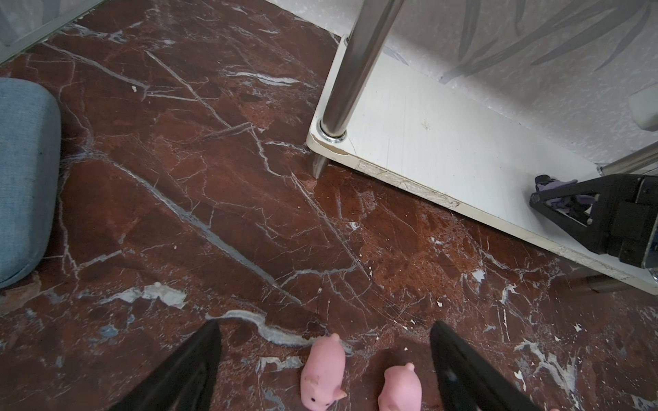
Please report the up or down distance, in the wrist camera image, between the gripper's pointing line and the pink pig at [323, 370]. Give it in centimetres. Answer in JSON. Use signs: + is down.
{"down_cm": 9.2}

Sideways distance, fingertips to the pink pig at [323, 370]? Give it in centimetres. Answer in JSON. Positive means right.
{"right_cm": -0.2}

